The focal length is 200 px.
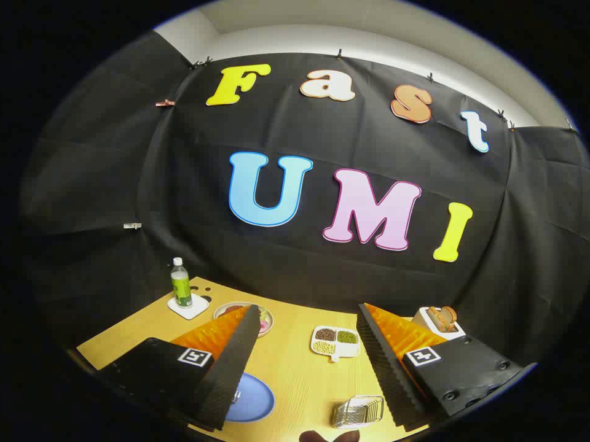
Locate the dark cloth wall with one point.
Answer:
(98, 183)

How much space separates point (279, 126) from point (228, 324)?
797 mm

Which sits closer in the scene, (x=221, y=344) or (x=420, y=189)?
(x=221, y=344)

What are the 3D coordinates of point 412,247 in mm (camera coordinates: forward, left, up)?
(711, -475, -118)

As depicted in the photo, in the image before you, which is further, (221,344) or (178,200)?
(178,200)

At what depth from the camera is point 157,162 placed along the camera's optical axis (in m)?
0.822

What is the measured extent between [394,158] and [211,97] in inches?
35.78

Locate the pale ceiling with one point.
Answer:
(373, 15)

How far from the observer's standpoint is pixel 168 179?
837 millimetres

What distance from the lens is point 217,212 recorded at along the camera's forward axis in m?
0.810

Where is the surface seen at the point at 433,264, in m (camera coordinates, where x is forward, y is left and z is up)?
(0.707, -0.599, -0.212)

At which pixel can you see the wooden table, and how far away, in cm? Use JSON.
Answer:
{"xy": [295, 374], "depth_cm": 37.2}

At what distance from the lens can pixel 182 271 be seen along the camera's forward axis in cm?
57.0

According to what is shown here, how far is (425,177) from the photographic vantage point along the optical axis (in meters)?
0.665

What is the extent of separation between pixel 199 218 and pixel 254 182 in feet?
1.044

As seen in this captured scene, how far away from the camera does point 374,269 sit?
2.446 feet

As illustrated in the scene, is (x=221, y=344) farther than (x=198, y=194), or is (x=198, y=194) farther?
(x=198, y=194)

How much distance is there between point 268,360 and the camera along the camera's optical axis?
0.423 m

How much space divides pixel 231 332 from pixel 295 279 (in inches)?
28.75

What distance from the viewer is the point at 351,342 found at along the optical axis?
1.673 feet
